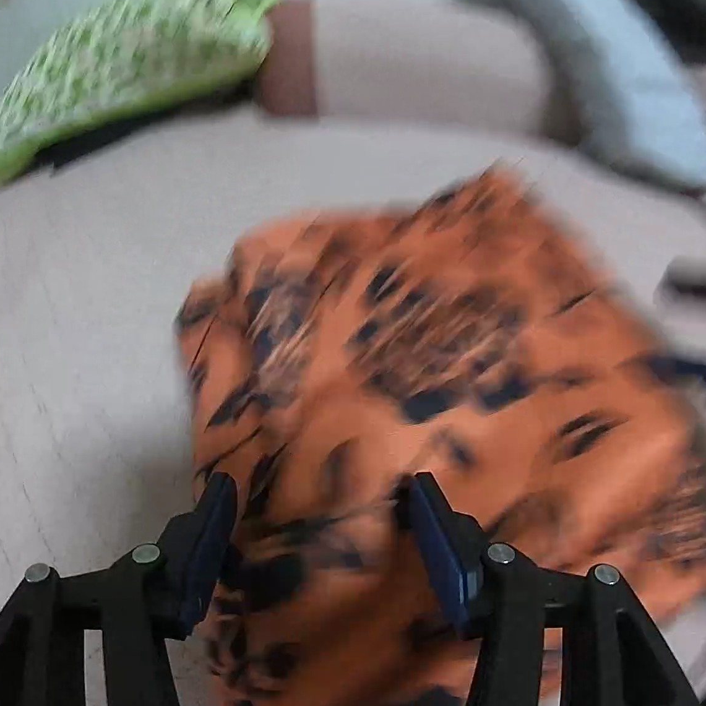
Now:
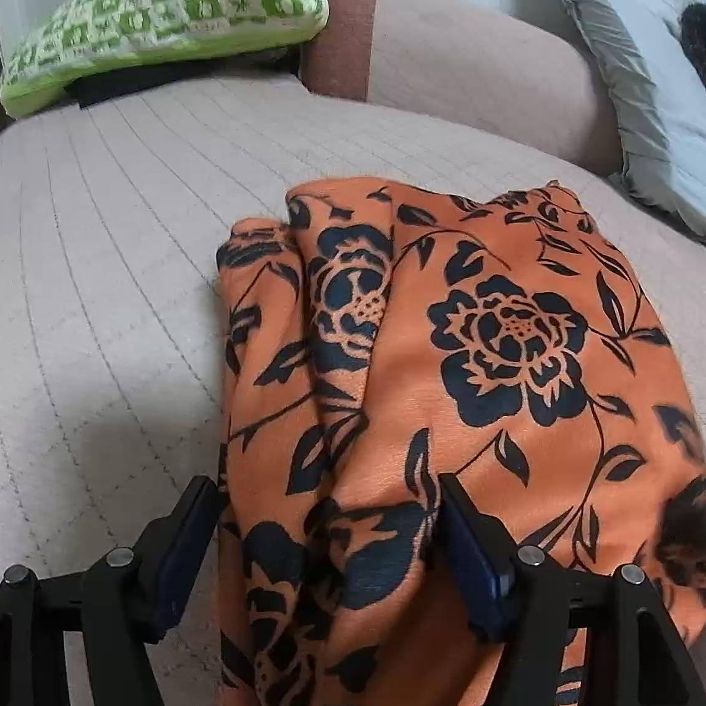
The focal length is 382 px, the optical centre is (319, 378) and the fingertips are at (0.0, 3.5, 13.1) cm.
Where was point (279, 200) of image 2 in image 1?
[230, 250]
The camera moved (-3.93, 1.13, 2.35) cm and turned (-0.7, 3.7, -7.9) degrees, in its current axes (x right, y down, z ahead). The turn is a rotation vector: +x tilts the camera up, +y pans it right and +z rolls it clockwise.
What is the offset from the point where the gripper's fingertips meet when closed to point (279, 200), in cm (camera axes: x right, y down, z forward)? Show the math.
Same point in image 1: (230, 250)
Lens distortion: significant, but it mostly cancels in the depth
Without the rotation = (230, 250) rotated by (0.7, -3.7, 7.9) degrees = (222, 230)
Parallax in x = 222 - 279 = -57 px
Pixels from centre = 222 - 319 = -97 px
Depth = (focal length · move right - pixels from centre · move ahead) / parallax = (382 · (-3.93) - (-97) · 2.35) / (-57) = (-1501.26 - (-227.95)) / (-57) = -1273.31 / (-57) = 22.3 cm
Right of the camera ≈ -2.5 cm
Down from the camera ≈ -11.2 cm
Offset = (right, down, depth) - fingertips = (-2.5, -11.2, 22.3) - (0.0, 3.5, 13.1) = (-2.5, -14.7, 9.2) cm
Between the fingers? no
